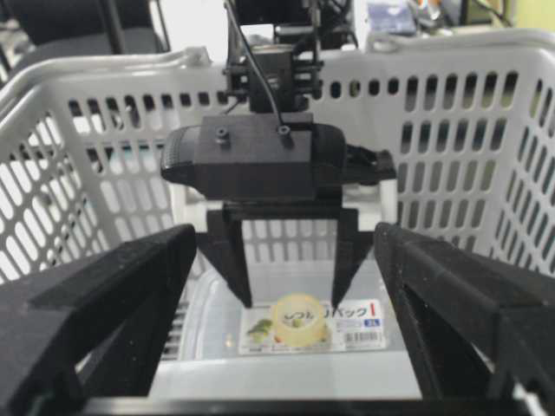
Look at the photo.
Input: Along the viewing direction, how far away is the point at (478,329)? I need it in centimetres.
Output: 9.1 centimetres
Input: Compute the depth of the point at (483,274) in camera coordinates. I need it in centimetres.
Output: 10.3 centimetres
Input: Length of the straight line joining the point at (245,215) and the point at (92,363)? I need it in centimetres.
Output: 19.9 centimetres
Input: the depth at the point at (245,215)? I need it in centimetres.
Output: 31.5 centimetres
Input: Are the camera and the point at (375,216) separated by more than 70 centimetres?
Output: nope
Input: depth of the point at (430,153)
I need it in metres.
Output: 0.461 metres
